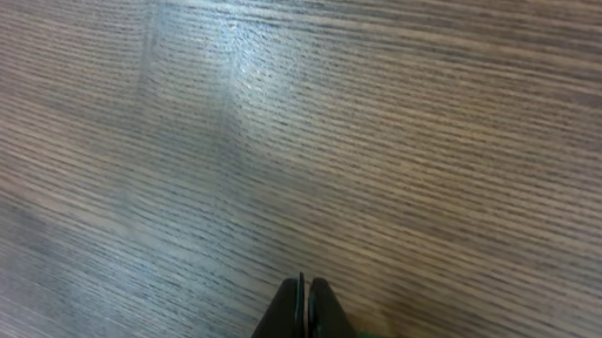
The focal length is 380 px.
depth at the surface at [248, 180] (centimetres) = 13.6
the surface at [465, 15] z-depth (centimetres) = 10.5
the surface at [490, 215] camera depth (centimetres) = 11.2
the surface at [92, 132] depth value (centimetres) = 15.5
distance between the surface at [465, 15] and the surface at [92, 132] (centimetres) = 14.3
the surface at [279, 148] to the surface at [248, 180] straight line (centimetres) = 1.7
